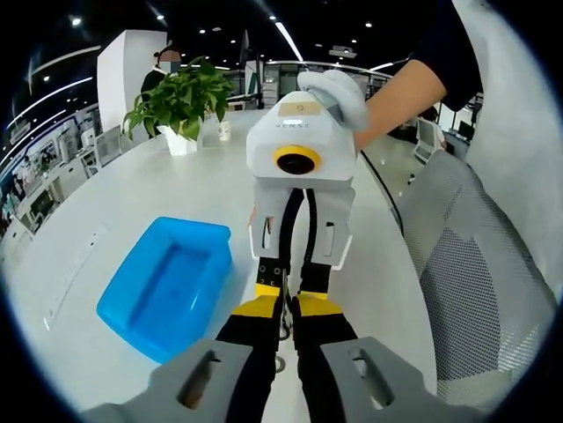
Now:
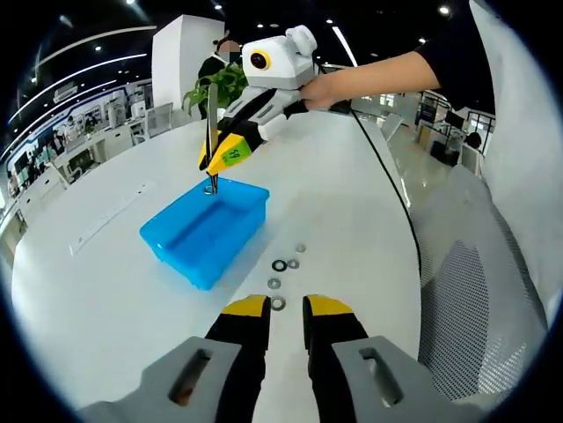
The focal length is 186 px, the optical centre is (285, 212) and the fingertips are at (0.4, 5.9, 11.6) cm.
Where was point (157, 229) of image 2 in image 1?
[112, 302]
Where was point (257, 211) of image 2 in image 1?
[219, 253]
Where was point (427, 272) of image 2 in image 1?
[418, 261]
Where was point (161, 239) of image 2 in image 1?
[121, 313]
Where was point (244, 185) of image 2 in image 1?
[199, 224]
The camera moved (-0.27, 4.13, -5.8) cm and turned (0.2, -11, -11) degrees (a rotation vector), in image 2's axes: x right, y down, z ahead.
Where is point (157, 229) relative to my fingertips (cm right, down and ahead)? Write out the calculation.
In image 1: (112, 302)
Lens distortion: too large to triangulate
Depth: about 21.8 cm
Right of the camera: about -18.2 cm
Down from the camera: about 2.4 cm
Offset = (right, down, depth) - fingertips = (-18.2, 2.4, 21.8) - (0.4, 5.9, 11.6) = (-18.6, -3.5, 10.2) cm
Would the fingertips close on that exact spot? no
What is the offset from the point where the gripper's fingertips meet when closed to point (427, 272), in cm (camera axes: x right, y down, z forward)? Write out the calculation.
In image 1: (418, 261)
Lens distortion: too large to triangulate
Depth: about 22.7 cm
Right of the camera: about 23.5 cm
Down from the camera: about 9.9 cm
Offset = (right, down, depth) - fingertips = (23.5, 9.9, 22.7) - (0.4, 5.9, 11.6) = (23.1, 4.0, 11.1) cm
Would the fingertips close on that exact spot? no
